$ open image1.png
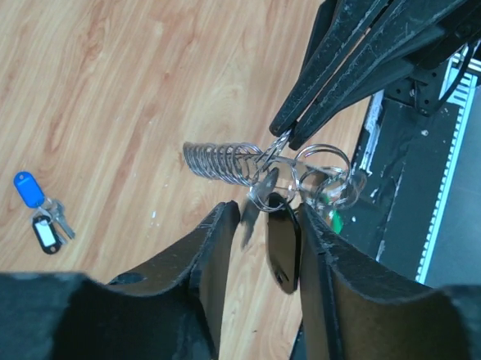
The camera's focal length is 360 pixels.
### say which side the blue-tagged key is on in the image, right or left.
left

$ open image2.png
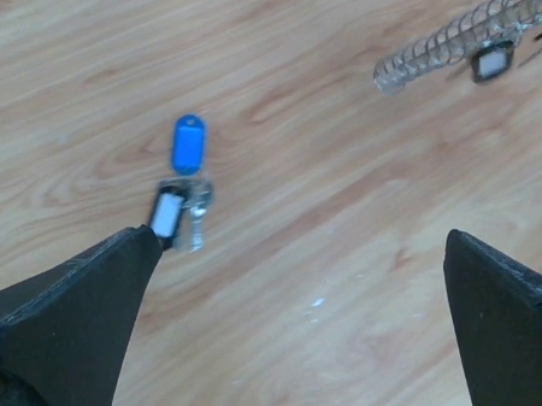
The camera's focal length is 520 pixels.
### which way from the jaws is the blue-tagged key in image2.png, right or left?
left

